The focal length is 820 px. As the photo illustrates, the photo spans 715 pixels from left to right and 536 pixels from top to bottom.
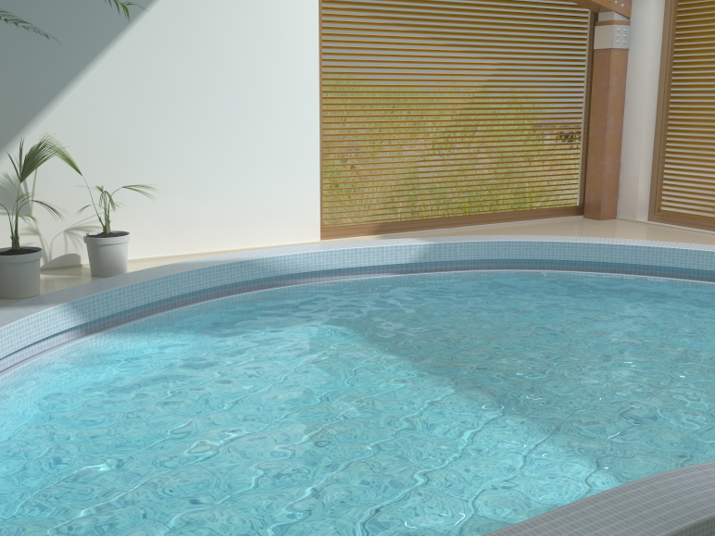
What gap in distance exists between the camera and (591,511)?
309 centimetres

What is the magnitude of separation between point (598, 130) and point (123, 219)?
6218 mm

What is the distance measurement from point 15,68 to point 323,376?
4137 mm

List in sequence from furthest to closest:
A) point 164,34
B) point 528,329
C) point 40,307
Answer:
point 164,34 > point 528,329 > point 40,307

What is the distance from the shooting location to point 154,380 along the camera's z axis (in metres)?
5.47

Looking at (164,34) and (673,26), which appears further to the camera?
(673,26)

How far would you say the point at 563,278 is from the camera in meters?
8.62

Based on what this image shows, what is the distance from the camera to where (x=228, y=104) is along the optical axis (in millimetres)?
8337

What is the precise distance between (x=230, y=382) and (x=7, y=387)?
1444 millimetres

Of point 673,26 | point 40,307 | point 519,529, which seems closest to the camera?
point 519,529

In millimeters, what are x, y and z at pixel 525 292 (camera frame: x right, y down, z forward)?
(1634, 235, 8004)

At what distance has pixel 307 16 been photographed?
8.60 meters

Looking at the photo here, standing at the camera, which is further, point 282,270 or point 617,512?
point 282,270

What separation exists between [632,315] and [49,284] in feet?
16.7

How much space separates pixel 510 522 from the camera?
367 centimetres

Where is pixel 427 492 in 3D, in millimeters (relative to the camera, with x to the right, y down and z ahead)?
(336, 1079, 3946)

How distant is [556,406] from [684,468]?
1605 mm

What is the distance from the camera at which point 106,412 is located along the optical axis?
492cm

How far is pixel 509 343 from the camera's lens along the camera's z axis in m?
6.32

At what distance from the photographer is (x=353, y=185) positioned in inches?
659

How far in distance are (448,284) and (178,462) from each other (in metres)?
4.54

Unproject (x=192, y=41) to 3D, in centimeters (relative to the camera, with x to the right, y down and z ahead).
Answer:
(-162, -222, 804)

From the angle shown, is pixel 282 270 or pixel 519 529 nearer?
pixel 519 529
